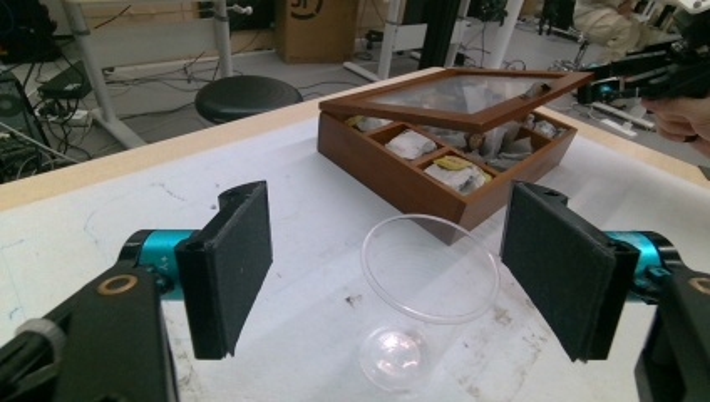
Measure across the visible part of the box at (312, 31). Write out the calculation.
True size ≈ 56.5 cm
Edges: (275, 31), (354, 31)
Size in the image = 354 - 275 = 79 px
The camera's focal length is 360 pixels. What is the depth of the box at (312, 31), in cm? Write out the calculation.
Depth = focal length * true size / size in the image = 360 * 56.5 / 79 = 257.5 cm
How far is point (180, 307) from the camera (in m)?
0.25
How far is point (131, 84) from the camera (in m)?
2.01
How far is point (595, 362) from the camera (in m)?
0.25
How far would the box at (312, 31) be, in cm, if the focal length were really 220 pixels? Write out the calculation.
Depth = focal length * true size / size in the image = 220 * 56.5 / 79 = 157.3 cm
